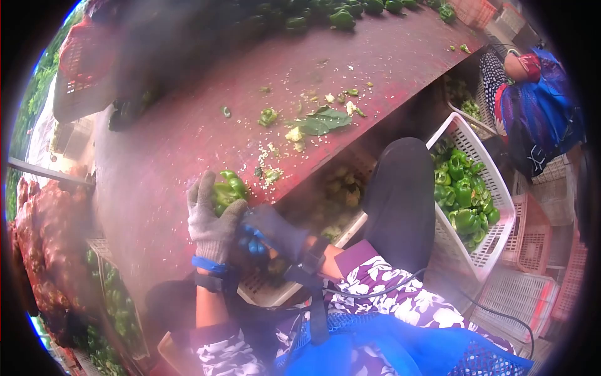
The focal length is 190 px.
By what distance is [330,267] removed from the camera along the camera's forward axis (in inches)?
11.31

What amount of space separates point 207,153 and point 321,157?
27.6cm

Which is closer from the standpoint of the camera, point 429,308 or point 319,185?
point 429,308

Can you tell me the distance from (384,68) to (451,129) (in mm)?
371

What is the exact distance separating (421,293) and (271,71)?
601mm

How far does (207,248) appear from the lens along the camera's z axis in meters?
0.298

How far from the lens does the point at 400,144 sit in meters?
0.254

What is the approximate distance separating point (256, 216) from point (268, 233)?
0.042 m

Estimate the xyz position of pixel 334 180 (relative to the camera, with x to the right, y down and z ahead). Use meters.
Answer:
(0.112, -0.056, 0.609)

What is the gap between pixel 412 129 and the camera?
2.525 ft

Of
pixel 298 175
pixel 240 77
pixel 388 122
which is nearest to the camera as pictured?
pixel 298 175

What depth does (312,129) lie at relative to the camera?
40.2 cm

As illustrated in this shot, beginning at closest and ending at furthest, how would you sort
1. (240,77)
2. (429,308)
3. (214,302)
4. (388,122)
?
(429,308) < (214,302) < (240,77) < (388,122)

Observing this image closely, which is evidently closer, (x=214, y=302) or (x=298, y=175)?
(x=214, y=302)

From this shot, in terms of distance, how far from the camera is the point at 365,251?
289 mm

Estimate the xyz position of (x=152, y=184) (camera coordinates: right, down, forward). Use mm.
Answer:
(-426, -40, 441)

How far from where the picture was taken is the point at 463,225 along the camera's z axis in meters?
0.451

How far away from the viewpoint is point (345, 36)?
0.433 meters

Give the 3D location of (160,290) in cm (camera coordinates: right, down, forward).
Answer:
(-30.8, 20.4, 30.9)

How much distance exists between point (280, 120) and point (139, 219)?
50.1cm

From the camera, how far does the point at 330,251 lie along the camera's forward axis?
0.965ft

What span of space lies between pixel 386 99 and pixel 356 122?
0.116 m

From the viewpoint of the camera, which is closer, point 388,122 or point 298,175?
point 298,175
